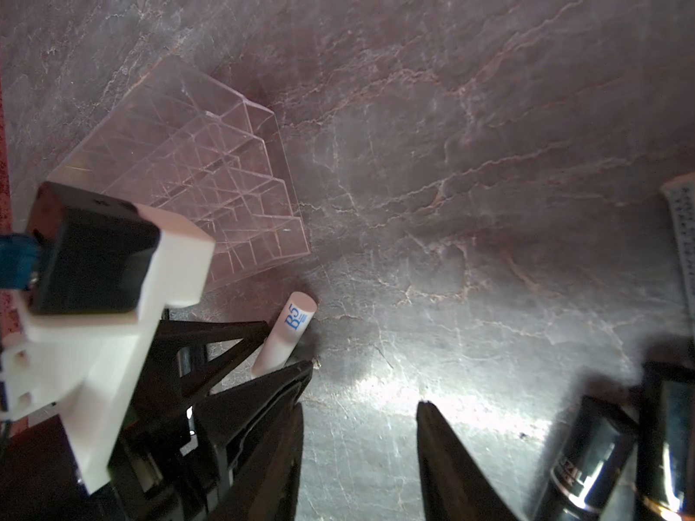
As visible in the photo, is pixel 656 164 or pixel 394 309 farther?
pixel 394 309

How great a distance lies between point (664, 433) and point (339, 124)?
0.202 meters

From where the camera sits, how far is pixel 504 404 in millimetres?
150

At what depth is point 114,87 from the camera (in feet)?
0.933

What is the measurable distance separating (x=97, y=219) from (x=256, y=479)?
0.079 meters

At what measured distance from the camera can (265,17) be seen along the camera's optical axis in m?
0.198

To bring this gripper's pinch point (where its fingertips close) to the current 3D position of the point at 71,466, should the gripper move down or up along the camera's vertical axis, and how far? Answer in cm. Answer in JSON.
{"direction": "down", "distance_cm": 2.0}

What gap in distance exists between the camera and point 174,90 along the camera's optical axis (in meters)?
0.245

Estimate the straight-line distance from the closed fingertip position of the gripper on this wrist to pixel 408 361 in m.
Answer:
0.083

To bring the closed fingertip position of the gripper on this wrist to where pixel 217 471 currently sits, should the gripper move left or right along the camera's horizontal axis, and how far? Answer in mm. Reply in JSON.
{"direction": "left", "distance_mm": 57}

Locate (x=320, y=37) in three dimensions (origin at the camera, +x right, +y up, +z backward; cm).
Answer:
(-1.6, 12.9, -18.0)

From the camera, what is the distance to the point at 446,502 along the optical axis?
0.071m

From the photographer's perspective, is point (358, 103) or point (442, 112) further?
point (358, 103)

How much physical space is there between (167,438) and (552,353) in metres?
0.174

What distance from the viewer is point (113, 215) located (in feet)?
0.294

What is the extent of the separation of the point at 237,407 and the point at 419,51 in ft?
0.625

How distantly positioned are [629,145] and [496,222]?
58 mm

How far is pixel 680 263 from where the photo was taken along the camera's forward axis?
4.53 inches

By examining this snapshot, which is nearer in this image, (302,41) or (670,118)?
(670,118)

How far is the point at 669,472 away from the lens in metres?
0.111

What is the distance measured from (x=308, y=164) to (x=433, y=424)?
15.7cm

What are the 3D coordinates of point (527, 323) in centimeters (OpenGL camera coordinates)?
(8.9, -2.9, -14.2)

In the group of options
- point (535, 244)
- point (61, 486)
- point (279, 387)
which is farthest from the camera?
point (279, 387)

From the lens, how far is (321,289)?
0.196m

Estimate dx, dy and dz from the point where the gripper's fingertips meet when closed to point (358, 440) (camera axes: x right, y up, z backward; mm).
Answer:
(4, -60, -96)

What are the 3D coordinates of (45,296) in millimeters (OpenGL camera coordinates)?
(-83, -9, -83)

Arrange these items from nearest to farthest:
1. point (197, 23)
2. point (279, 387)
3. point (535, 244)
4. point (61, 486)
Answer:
point (61, 486) < point (535, 244) < point (279, 387) < point (197, 23)
